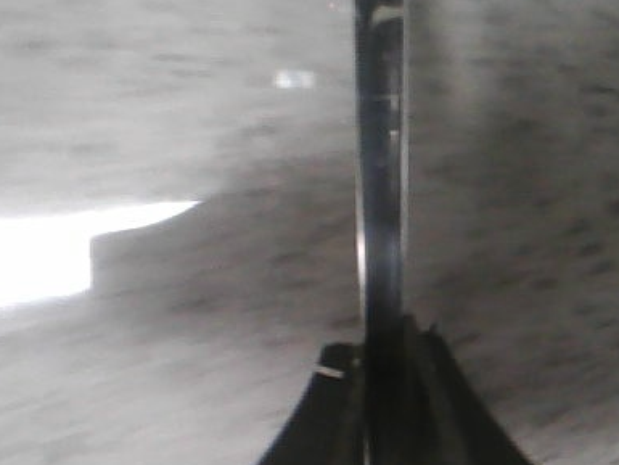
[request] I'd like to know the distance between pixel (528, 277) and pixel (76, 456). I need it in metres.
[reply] 0.084 metres
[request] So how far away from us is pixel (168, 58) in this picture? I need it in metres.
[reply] Pixel (168, 58) sits about 0.124 metres away.
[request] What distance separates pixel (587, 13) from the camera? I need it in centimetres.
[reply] Looks like 11.8 centimetres.
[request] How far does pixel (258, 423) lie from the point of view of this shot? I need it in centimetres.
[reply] Its depth is about 14.1 centimetres.
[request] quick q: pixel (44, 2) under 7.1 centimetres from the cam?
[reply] nope
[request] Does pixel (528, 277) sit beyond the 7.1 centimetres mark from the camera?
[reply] yep
